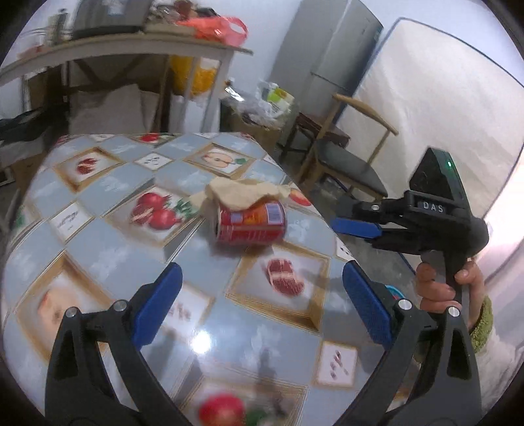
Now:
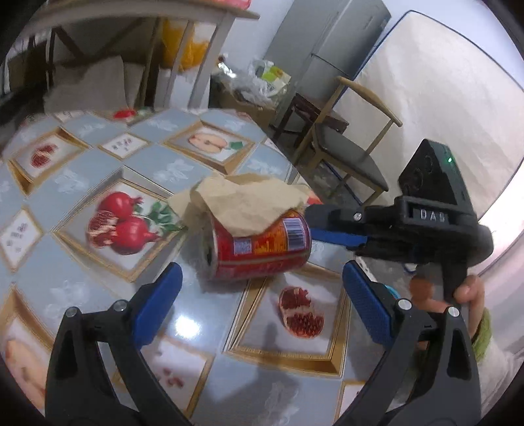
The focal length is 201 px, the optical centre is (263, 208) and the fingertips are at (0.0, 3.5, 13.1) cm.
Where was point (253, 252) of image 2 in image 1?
[243, 221]
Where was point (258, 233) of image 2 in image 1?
[246, 208]
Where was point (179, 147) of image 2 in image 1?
[196, 163]
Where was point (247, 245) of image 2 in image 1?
[239, 217]
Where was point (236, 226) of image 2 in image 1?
[232, 203]
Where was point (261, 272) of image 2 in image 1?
[251, 239]
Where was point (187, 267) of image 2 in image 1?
[202, 239]
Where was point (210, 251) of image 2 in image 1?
[217, 225]
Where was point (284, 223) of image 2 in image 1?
[266, 206]
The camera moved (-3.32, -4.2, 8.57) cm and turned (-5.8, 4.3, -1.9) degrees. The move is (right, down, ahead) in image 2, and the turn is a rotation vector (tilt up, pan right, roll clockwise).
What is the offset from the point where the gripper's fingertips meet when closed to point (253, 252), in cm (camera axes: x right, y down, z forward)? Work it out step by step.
Match in image 1: (243, 221)
Lens distortion: small
Corrected for the turn = (243, 221) rotated by (5.8, -4.3, 1.9) degrees = (228, 200)
Shift in y = 200 − 252 = -52 px
Pixels from centre = 200 − 208 = -8 px
Depth = (focal length × move down − pixels from centre × move ahead) / shift = (201 × (-4.2) − (-8) × 8.57) / (-52) = (-844.2 − (-68.56)) / (-52) = -775.64 / (-52) = 14.9 cm
Right of the camera = (x − centre x) × depth / focal length = (253 − 263) × 14.9 / 201 = -0.7 cm
Down from the camera = (y − centre y) × depth / focal length = (252 − 208) × 14.9 / 201 = 3.3 cm
Offset = (right, down, depth) − fingertips = (-0.7, 3.3, 14.9) − (0.0, 3.5, 13.1) = (-0.7, -0.2, 1.8) cm
Between the fingers? no
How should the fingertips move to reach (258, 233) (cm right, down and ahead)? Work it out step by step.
Match in image 1: (246, 208)
Lens distortion: small
Corrected for the turn = (246, 208) rotated by (5.8, -4.3, 1.9) degrees = (231, 187)
Shift in y = 187 − 233 = -46 px
Pixels from centre = 187 − 208 = -21 px
Depth = (focal length × move down − pixels from centre × move ahead) / shift = (201 × (-4.2) − (-21) × 8.57) / (-46) = (-844.2 − (-179.97)) / (-46) = -664.23 / (-46) = 14.4 cm
Right of the camera = (x − centre x) × depth / focal length = (258 − 263) × 14.4 / 201 = -0.4 cm
Down from the camera = (y − centre y) × depth / focal length = (233 − 208) × 14.4 / 201 = 1.8 cm
Offset = (right, down, depth) − fingertips = (-0.4, 1.8, 14.4) − (0.0, 3.5, 13.1) = (-0.4, -1.7, 1.3) cm
Between the fingers? no
